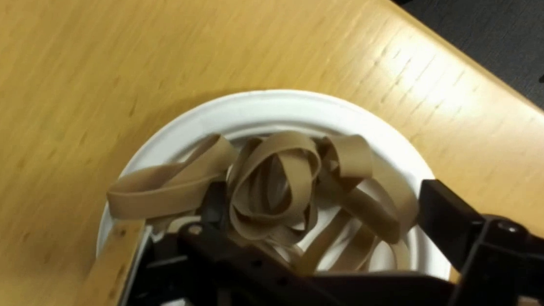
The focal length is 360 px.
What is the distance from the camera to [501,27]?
0.910m

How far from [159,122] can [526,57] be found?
1058mm

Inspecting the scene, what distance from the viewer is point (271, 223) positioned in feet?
0.512

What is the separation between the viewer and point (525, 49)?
0.926 m

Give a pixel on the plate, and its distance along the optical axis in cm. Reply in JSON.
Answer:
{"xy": [281, 102], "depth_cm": 16.5}

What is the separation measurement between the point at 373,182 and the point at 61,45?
15.4 cm

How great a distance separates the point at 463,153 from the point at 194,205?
0.138 meters

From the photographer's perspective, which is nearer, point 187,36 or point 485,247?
point 485,247

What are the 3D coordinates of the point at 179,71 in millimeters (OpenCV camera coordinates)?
(-44, -39, 169)

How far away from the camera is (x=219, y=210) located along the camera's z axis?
0.428 ft

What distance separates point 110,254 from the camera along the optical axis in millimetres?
102

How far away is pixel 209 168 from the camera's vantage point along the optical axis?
0.150 meters

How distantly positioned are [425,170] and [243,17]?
0.366ft

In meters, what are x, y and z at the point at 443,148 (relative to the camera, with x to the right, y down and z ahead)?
(0.087, -0.002, 0.185)

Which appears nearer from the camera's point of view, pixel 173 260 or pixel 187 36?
pixel 173 260

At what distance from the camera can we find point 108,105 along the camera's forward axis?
6.66 inches

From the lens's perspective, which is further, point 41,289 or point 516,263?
point 41,289

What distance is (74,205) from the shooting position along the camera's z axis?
0.177m
